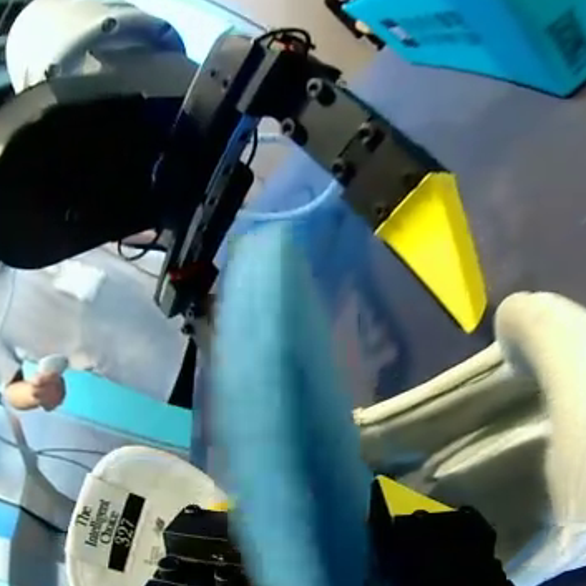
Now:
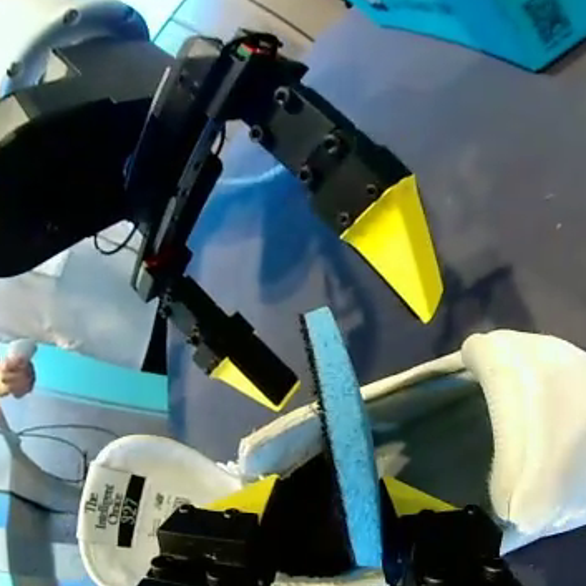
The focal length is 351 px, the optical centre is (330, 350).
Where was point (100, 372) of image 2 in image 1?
[126, 401]
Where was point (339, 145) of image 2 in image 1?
[373, 135]
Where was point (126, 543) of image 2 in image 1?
[119, 567]
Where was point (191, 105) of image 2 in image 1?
[223, 100]
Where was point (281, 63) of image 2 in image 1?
[313, 63]
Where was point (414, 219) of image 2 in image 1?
[454, 213]
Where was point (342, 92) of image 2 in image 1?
hidden
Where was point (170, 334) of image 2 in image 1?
[197, 366]
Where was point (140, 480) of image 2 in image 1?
[139, 500]
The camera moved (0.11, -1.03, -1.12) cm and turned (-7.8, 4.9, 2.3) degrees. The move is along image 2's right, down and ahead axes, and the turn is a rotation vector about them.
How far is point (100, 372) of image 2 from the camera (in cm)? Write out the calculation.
In image 1: (126, 401)
Lens distortion: too large to triangulate
Estimated depth: about 209.3 cm
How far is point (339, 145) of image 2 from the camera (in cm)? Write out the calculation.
In image 1: (373, 135)
Lens distortion: too large to triangulate
Estimated depth: about 7.7 cm
